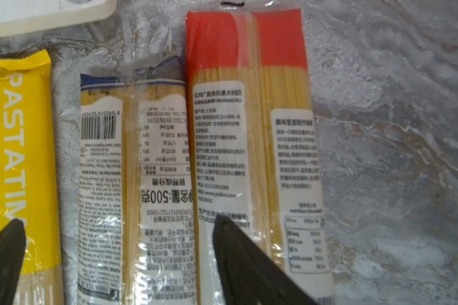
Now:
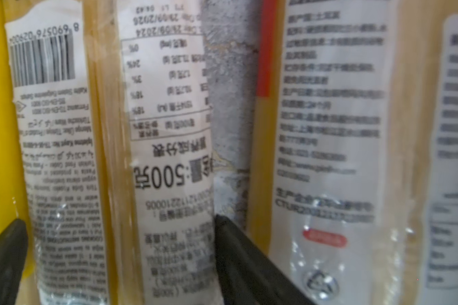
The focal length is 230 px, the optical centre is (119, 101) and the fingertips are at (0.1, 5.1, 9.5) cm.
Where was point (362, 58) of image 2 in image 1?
[230, 132]
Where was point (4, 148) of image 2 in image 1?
[45, 183]
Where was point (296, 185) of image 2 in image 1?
[206, 205]
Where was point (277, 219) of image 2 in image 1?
[201, 227]
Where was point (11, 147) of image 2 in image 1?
[50, 183]
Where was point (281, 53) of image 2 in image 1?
[194, 129]
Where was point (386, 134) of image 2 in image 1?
[248, 173]
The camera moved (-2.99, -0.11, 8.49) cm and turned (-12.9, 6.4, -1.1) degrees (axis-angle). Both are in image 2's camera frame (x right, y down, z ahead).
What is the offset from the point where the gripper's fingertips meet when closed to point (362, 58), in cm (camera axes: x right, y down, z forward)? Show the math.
In image 1: (230, 132)
Lens distortion: small
Without the rotation = (230, 132) rotated by (12.9, -6.4, 1.1) degrees = (199, 81)
Disparity in x = 199 − 362 = -163 px
Pixels from centre = 199 − 119 = 80 px
Depth = (focal length × move right − pixels from centre × move ahead) ÷ disparity = (230 × (-2.99) − 80 × 8.49) ÷ (-163) = (-687.7 − 679.2) ÷ (-163) = -1366.9 ÷ (-163) = 8.4 cm
Right of the camera = (x − centre x) × depth ÷ focal length = (362 − 119) × 8.4 ÷ 230 = 8.9 cm
Down from the camera = (y − centre y) × depth ÷ focal length = (58 − 101) × 8.4 ÷ 230 = -1.6 cm
Offset = (right, down, depth) − fingertips = (8.9, -1.6, 8.4) − (0.1, 5.1, 9.5) = (8.8, -6.7, -1.1) cm
Between the fingers? no
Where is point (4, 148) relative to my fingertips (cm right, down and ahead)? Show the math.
In image 1: (45, 183)
Lens distortion: small, but non-square pixels can throw off triangulation
Estimated depth ≈ 10.3 cm
Right of the camera ≈ -5.1 cm
Down from the camera ≈ 1.9 cm
Offset = (right, down, depth) − fingertips = (-5.1, 1.9, 10.3) − (0.1, 5.1, 9.5) = (-5.2, -3.2, 0.8) cm
Between the fingers? no
